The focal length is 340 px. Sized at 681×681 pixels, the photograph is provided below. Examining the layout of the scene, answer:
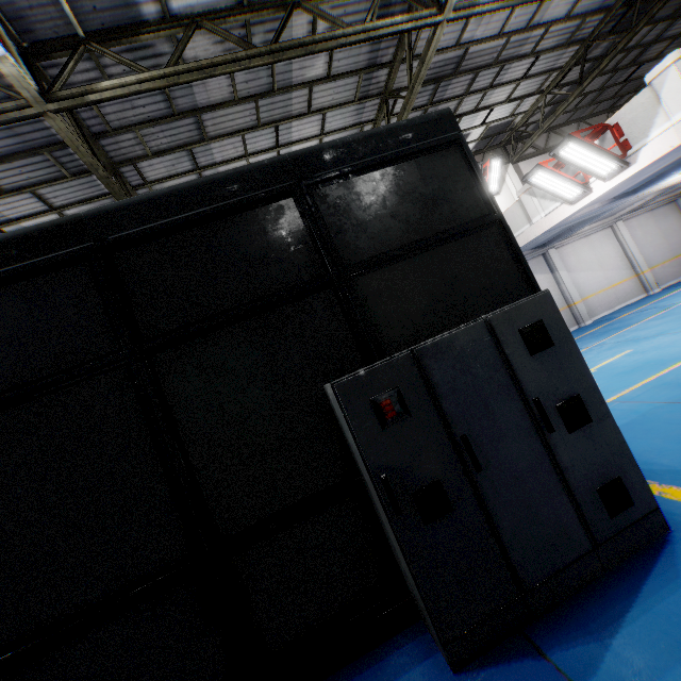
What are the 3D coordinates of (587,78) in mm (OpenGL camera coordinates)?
(8463, 8973, -11648)

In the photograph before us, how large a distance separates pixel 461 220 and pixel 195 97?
727 cm

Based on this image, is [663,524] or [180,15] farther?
[180,15]

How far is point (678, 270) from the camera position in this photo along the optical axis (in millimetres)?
16172

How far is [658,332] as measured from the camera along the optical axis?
8.75 m

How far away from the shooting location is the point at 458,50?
9.47 meters

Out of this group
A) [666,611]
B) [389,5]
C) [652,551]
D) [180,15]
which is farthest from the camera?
[389,5]

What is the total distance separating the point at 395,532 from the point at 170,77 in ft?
24.6

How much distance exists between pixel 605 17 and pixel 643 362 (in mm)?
11261

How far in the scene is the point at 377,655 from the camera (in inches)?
110

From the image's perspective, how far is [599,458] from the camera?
2.77 metres

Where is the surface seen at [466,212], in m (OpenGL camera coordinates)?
(1.39, 1.42, -3.77)

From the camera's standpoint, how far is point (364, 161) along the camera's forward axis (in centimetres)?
363

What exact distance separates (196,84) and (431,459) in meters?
8.85

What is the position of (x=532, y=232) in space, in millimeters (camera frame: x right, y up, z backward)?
(6222, 3499, -11031)

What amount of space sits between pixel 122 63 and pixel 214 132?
302 centimetres

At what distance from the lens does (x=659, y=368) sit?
631 cm

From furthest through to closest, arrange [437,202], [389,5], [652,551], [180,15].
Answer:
[389,5], [180,15], [437,202], [652,551]

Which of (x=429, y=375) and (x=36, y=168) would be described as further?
(x=36, y=168)

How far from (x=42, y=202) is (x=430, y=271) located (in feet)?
33.5

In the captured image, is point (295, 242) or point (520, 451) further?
point (295, 242)

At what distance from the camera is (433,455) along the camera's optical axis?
102 inches

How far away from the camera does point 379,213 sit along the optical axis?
3611 mm
